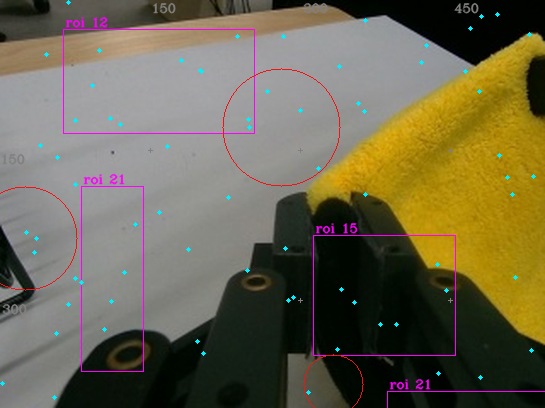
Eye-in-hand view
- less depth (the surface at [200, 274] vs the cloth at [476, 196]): cloth at [476, 196]
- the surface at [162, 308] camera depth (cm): 17.5
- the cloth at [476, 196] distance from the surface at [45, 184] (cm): 22.1
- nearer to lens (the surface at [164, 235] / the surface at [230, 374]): surface at [230, 374]
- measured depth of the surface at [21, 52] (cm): 34.2
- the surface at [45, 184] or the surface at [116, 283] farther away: surface at [45, 184]
